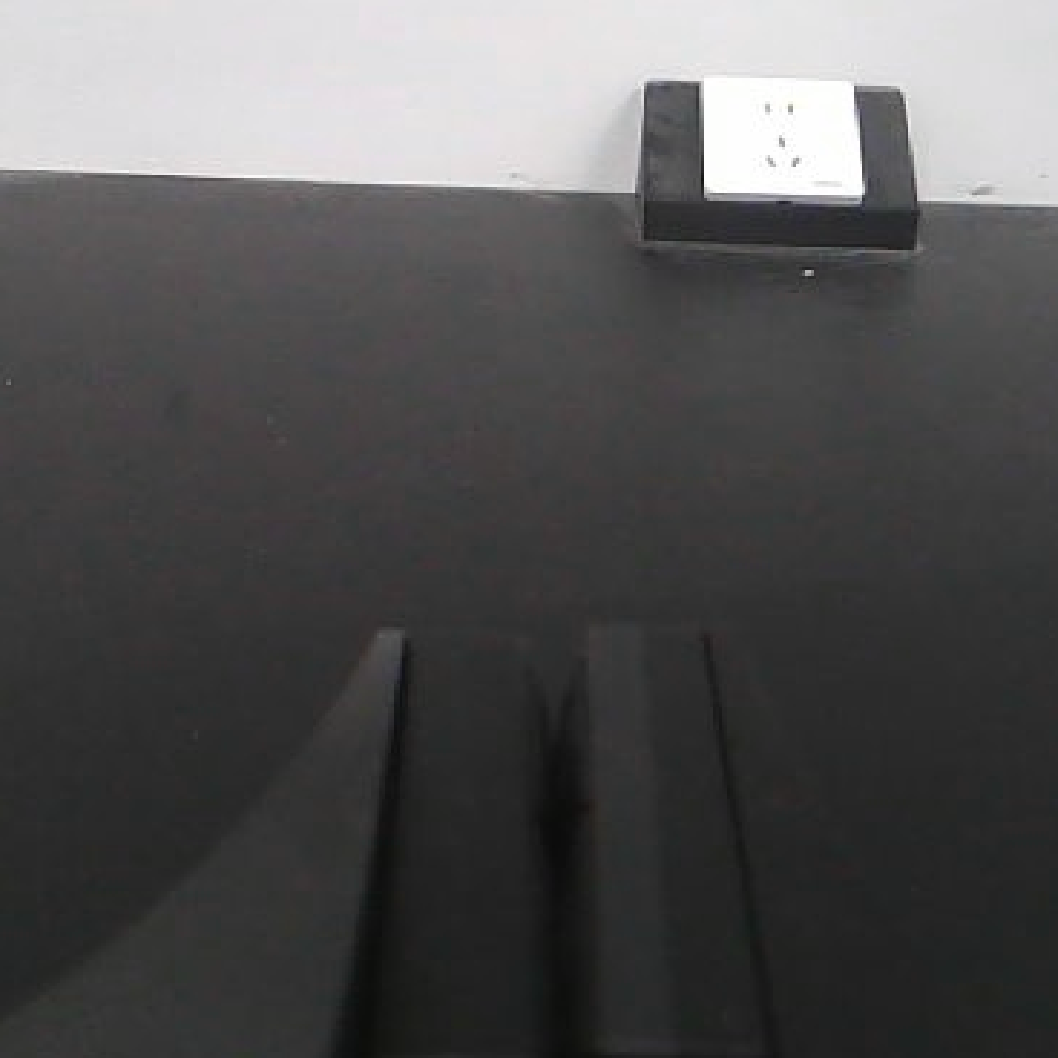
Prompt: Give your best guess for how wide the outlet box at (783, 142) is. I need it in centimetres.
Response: 8.6 centimetres.

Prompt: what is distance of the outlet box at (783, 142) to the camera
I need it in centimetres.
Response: 76.8 centimetres.

